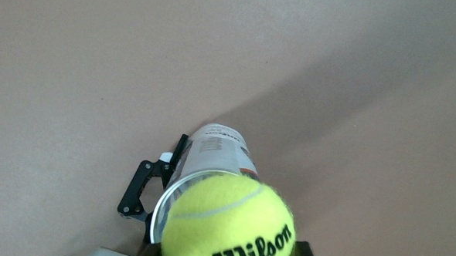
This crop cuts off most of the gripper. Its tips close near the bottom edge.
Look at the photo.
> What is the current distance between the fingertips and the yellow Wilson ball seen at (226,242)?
Roughly 0.043 m.
